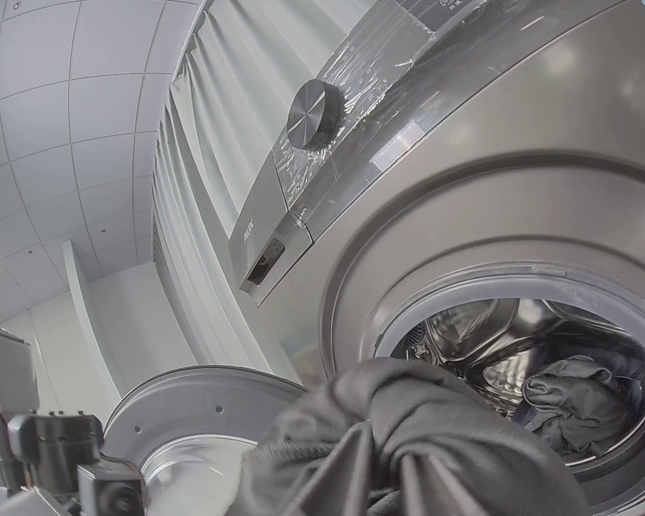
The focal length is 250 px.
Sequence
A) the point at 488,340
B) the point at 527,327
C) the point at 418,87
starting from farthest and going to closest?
the point at 488,340 → the point at 527,327 → the point at 418,87

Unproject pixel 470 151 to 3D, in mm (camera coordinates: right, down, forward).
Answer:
(86, -68, 132)

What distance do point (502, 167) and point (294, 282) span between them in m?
0.242

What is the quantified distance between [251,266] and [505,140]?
1.047ft

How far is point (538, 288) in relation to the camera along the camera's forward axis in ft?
0.388

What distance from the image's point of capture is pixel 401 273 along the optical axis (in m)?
0.203

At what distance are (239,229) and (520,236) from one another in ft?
1.158

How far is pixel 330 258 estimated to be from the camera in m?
0.247

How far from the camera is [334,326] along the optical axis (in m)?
0.286

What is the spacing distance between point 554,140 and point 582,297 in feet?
0.309

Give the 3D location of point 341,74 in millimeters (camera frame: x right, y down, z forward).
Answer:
(9, -151, 187)

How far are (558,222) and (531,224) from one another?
0.056 ft

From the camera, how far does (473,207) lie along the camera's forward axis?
0.145 meters

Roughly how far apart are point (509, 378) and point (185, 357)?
14.467 ft

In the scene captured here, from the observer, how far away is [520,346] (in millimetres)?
366

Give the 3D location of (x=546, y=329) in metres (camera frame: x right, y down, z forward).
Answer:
(0.389, 0.117, 0.320)

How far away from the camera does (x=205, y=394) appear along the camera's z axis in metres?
0.279

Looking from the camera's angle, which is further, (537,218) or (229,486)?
(229,486)

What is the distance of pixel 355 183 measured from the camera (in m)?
0.201

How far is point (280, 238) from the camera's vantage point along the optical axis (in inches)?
11.47

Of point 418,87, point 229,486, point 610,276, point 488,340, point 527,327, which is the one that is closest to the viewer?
point 610,276

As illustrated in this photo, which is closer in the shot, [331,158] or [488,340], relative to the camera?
[331,158]

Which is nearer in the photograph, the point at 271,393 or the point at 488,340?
the point at 271,393
